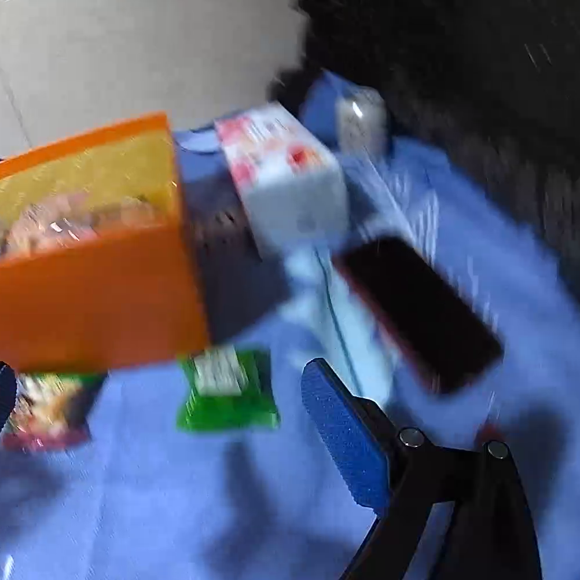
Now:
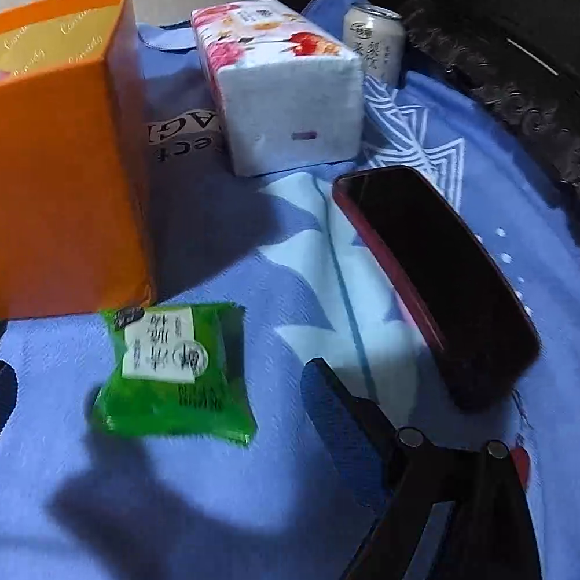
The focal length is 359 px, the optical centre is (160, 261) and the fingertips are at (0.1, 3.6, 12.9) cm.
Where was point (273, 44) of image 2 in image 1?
[277, 163]
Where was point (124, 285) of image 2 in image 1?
[191, 342]
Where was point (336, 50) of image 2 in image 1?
[322, 160]
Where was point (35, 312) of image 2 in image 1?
[127, 362]
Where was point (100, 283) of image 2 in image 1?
[174, 342]
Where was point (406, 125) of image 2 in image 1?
[390, 193]
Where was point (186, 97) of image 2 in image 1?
[218, 197]
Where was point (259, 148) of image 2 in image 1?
[274, 236]
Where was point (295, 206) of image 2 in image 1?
[303, 276]
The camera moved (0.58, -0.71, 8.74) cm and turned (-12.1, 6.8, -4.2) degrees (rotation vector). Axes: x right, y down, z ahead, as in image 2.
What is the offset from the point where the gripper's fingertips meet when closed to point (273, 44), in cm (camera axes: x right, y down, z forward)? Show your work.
Same point in image 1: (277, 163)
Lens distortion: too large to triangulate
Depth ≈ 16.6 cm
Right of the camera ≈ 6.3 cm
Down from the camera ≈ -12.1 cm
Offset = (right, down, depth) - fingertips = (6.3, -12.1, 16.6) - (0.1, 3.6, 12.9) = (6.2, -15.7, 3.7) cm
Is that point where the fingertips would close? no
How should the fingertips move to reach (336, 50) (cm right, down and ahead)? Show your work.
Same point in image 1: (322, 160)
Lens distortion: too large to triangulate
Depth ≈ 15.5 cm
Right of the camera ≈ 9.7 cm
Down from the camera ≈ -11.7 cm
Offset = (right, down, depth) - fingertips = (9.7, -11.7, 15.5) - (0.1, 3.6, 12.9) = (9.6, -15.3, 2.6) cm
Is that point where the fingertips would close? no
